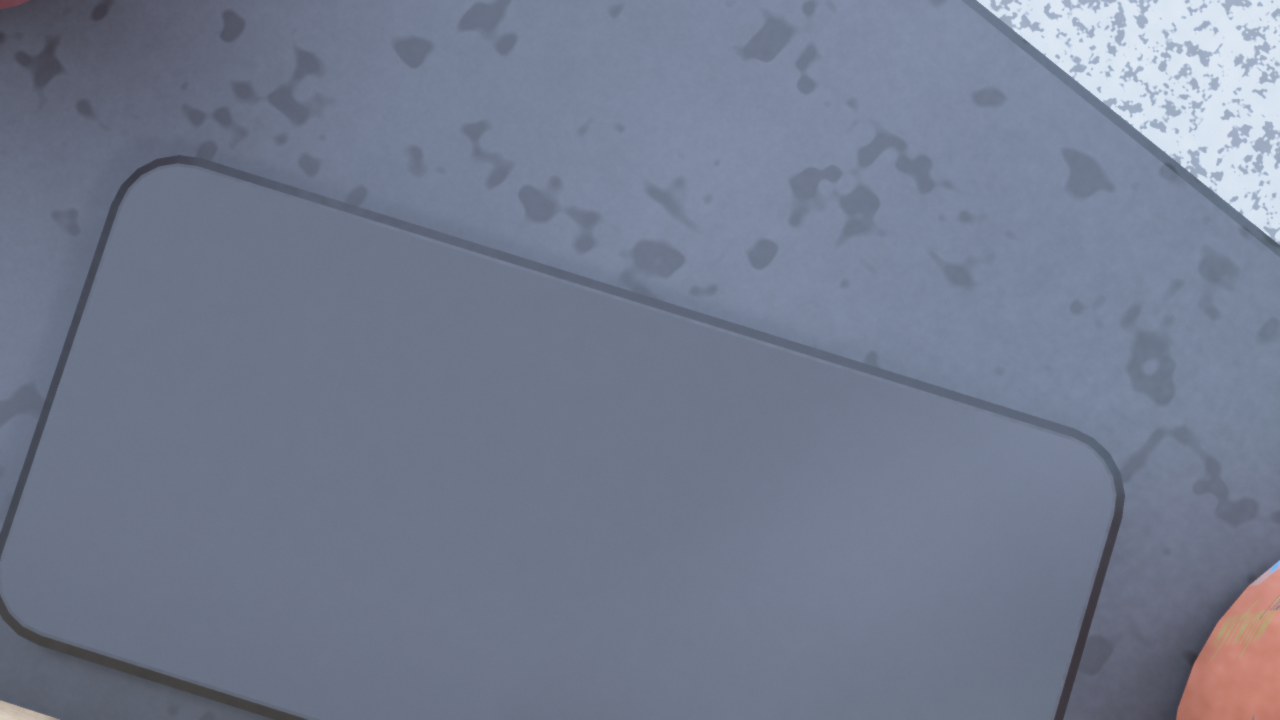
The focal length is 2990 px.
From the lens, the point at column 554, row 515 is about 431 millimetres away.
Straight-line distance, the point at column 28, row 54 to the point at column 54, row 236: 28 millimetres.
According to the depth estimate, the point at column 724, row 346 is 434 millimetres from the camera.
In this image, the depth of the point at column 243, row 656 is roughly 429 millimetres.
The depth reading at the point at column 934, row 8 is 449 millimetres.
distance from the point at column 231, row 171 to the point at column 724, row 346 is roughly 77 millimetres
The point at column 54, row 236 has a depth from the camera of 444 millimetres.
